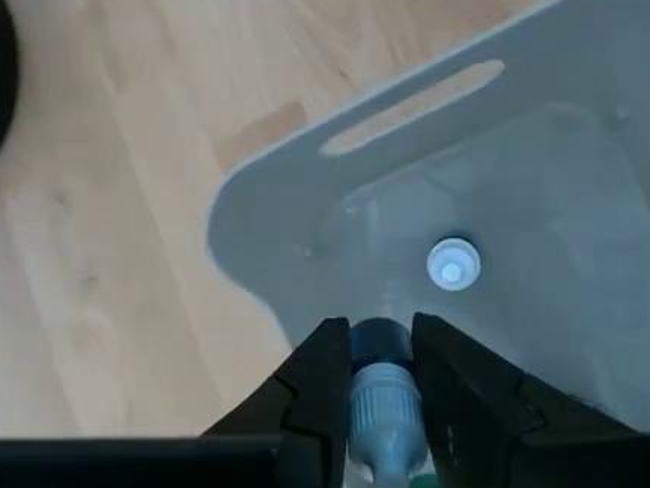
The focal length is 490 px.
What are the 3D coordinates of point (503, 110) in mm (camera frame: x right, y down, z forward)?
(67, -50, 182)

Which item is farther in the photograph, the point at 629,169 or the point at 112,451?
the point at 629,169

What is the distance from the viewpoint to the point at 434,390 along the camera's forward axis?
0.288ft

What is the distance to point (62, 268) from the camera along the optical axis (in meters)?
0.267

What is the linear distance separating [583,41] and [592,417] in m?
0.113

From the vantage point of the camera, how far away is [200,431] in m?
0.242

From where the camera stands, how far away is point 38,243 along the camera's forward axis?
272 millimetres

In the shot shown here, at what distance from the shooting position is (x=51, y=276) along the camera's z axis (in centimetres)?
27.0

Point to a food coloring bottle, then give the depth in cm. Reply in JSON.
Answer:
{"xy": [384, 404], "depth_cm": 8.6}

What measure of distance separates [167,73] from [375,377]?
20.2 cm

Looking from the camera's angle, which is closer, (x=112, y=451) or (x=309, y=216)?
(x=112, y=451)

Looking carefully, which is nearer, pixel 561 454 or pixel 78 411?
pixel 561 454

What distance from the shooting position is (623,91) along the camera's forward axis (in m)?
0.159

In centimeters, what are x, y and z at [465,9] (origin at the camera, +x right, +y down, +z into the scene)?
(5.6, -9.3, 19.1)

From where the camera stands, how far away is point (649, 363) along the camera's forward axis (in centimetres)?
17.5

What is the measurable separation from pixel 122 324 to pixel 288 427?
22.0 centimetres

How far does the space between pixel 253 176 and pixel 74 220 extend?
168mm

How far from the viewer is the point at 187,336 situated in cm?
24.2
